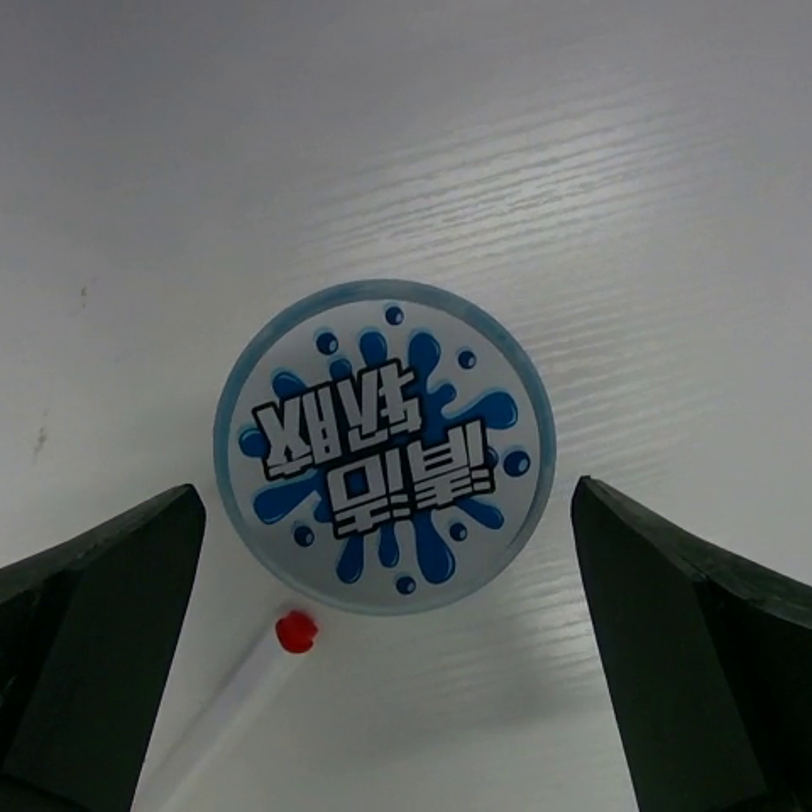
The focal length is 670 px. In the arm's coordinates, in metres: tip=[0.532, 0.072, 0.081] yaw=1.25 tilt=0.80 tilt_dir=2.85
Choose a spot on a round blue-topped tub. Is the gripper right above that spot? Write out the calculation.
Round blue-topped tub: pixel (383, 444)
Where the gripper would land: (386, 497)
Offset right in the image ~ 0.001 m
Offset up in the image ~ 0.015 m
Image right, in the arm's axes = (cos(yaw), sin(yaw)) = (cos(1.25), sin(1.25)) = (0.315, 0.949)
Image up, in the arm's axes = (-sin(yaw), cos(yaw)) = (-0.949, 0.315)
Move = offset right * image right + offset up * image up = 0.001 * (0.315, 0.949) + 0.015 * (-0.949, 0.315) = (-0.014, 0.006) m
Goal = tip + move = (0.532, 0.072) + (-0.014, 0.006) = (0.518, 0.078) m
Distance to move = sqrt((-0.014)**2 + 0.006**2) = 0.015 m
Lined up (within 0.02 m)? 0.015 < 0.02, so yes
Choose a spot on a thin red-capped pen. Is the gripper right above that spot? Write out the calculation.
Thin red-capped pen: pixel (246, 685)
Where the gripper would land: (386, 497)
Offset right in the image ~ -0.047 m
Offset up in the image ~ -0.068 m
Image right, in the arm's axes = (cos(yaw), sin(yaw)) = (cos(1.25), sin(1.25)) = (0.315, 0.949)
Image up, in the arm's axes = (-sin(yaw), cos(yaw)) = (-0.949, 0.315)
Move = offset right * image right + offset up * image up = -0.047 * (0.315, 0.949) + (-0.068) * (-0.949, 0.315) = (0.050, -0.066) m
Goal = tip + move = (0.532, 0.072) + (0.050, -0.066) = (0.582, 0.006) m
Distance to move = sqrt(0.050**2 + (-0.066)**2) = 0.083 m
Lined up (within 0.02 m)? 0.083 >= 0.02, so no
